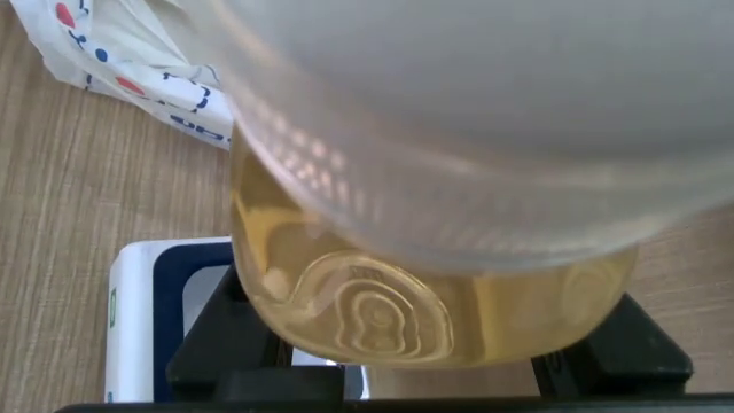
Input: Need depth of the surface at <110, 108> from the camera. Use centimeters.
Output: Its depth is about 22.8 centimeters.
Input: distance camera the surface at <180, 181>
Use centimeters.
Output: 23.5 centimeters from the camera.
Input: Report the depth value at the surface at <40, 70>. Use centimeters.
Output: Close to 21.5 centimeters.
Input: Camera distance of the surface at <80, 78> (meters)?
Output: Approximately 0.219 meters.
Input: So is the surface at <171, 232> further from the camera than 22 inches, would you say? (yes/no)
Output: No
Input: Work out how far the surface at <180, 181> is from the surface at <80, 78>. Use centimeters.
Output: approx 8.1 centimeters
